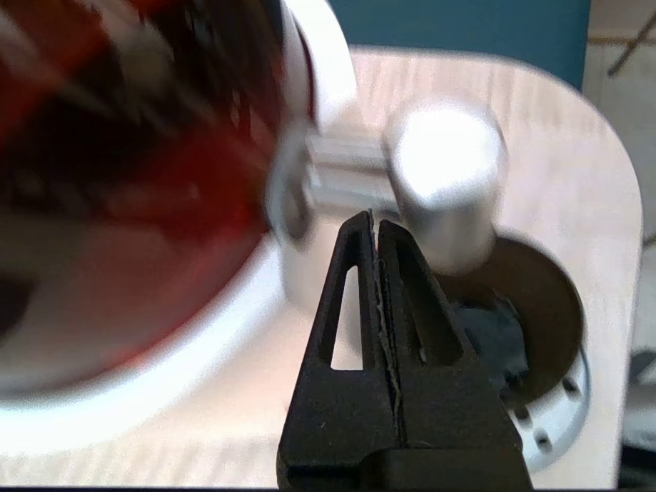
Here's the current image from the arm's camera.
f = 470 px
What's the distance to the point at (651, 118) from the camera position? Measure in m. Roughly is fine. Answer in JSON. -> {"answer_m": 1.06}
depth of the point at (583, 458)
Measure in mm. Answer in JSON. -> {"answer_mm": 296}
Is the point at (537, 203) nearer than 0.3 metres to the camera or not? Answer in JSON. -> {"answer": false}
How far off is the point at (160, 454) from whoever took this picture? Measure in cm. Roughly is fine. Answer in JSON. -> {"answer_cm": 38}
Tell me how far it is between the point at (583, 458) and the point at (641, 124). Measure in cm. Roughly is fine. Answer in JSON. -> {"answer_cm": 103}
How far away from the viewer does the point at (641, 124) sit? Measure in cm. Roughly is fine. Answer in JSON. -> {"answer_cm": 106}
